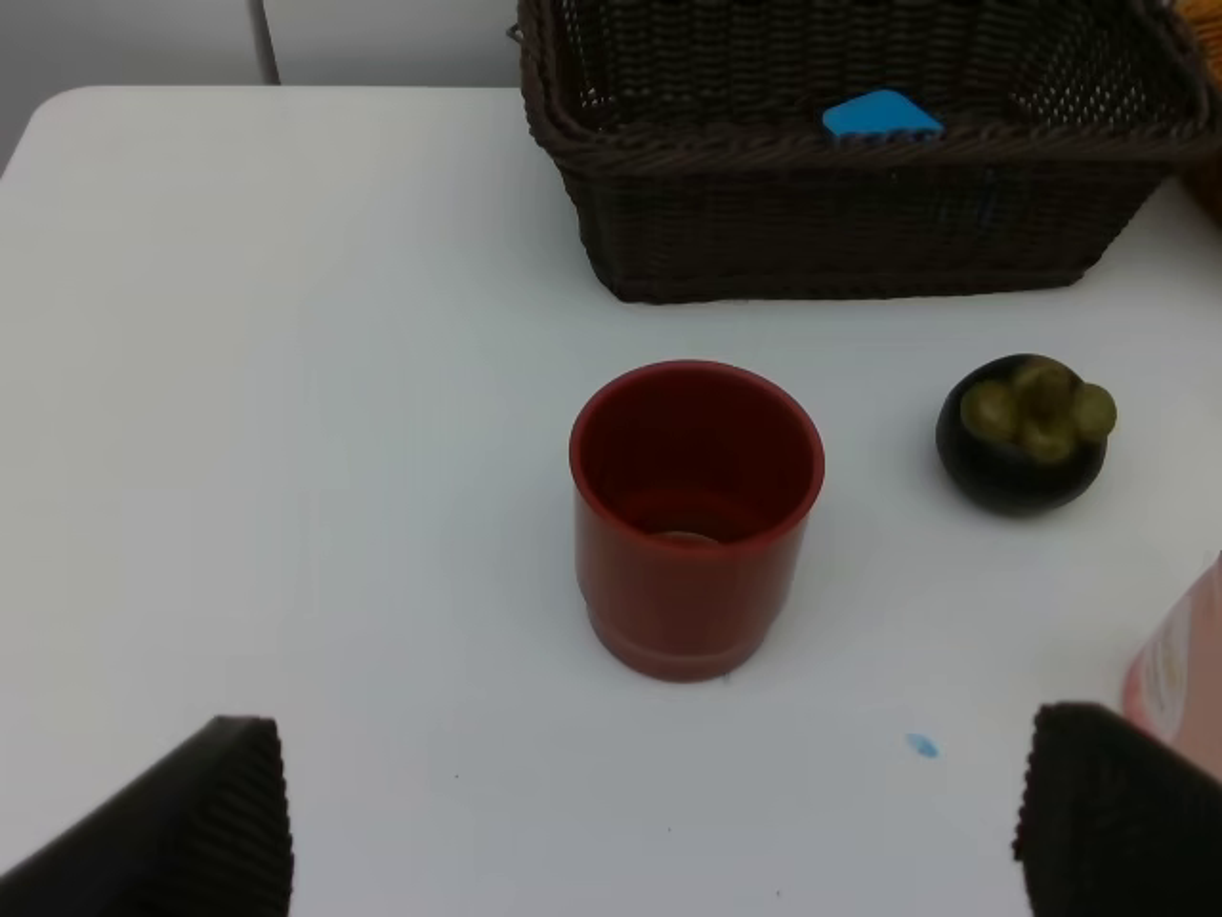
**If the photo were a map with north at the top, would the red cup be south of the blue eraser?**
Yes.

**To drag the blue eraser away from the centre of the photo, which way should it be pulled, right or left?**
Right.

**Does dragging the blue eraser rightward take it away from the middle of the image?**
Yes.

